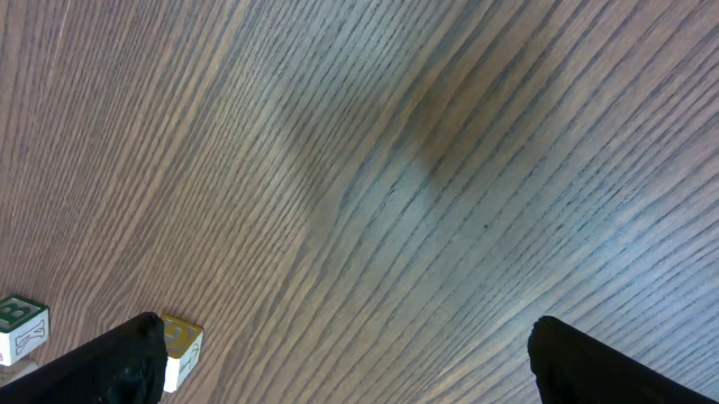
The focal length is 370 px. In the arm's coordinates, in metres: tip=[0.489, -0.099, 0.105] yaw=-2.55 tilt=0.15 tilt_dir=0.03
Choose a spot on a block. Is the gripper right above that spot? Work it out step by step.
Block: pixel (24, 313)
Spot straight below the gripper: (383, 197)
Offset right in the picture ~ -0.254 m
Offset up in the picture ~ -0.099 m
Picture right, in the arm's axes = (cos(yaw), sin(yaw)) = (cos(-2.55), sin(-2.55)) = (-0.830, -0.558)
Picture up, in the arm's axes = (-sin(yaw), cos(yaw)) = (0.558, -0.830)
Move = offset right * picture right + offset up * picture up = -0.254 * (-0.830, -0.558) + (-0.099) * (0.558, -0.830) = (0.156, 0.224) m
New position = tip + move = (0.489, -0.099) + (0.156, 0.224) = (0.645, 0.125) m
Length of the move = sqrt(0.156**2 + 0.224**2) = 0.273 m
Lined up (within 0.02 m)? 0.273 >= 0.02, so no
